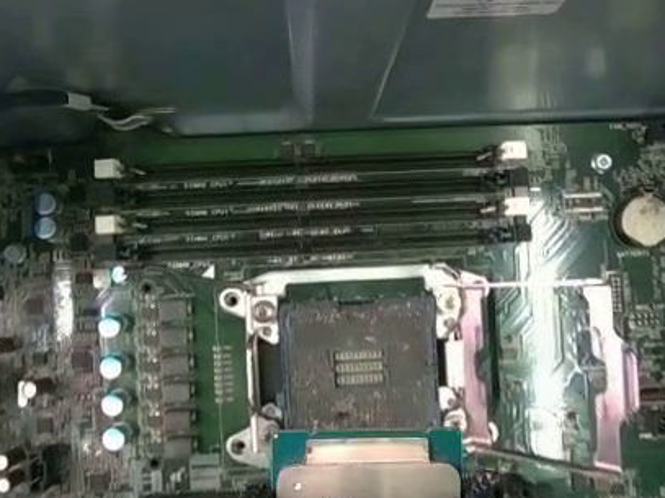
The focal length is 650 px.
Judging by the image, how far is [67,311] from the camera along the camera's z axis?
246 mm

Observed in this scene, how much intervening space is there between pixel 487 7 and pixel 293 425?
0.163 m

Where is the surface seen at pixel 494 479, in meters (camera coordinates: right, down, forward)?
(0.061, 0.087, 0.242)

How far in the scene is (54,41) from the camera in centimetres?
15.7

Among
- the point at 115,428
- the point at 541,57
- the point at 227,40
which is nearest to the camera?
the point at 227,40

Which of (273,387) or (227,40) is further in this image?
(273,387)

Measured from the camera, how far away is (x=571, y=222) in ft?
0.833

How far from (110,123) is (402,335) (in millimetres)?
132

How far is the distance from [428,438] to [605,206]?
0.475 feet

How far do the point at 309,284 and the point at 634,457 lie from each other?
0.471 ft

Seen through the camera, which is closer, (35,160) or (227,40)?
(227,40)

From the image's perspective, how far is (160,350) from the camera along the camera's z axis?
0.799ft

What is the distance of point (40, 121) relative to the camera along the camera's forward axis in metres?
0.217

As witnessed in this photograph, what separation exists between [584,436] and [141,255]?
0.604 ft

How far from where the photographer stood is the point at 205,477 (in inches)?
9.62

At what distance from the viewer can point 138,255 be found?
0.242 m

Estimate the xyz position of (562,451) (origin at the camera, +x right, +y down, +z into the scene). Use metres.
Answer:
(0.089, 0.079, 0.249)

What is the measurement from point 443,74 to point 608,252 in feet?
0.357

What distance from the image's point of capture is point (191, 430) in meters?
0.243

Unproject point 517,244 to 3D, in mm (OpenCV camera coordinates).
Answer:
(72, -2, 252)

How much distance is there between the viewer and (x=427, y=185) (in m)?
0.249

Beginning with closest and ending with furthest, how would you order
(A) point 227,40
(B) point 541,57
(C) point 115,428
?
(A) point 227,40 → (B) point 541,57 → (C) point 115,428

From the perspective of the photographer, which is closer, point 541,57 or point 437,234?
point 541,57
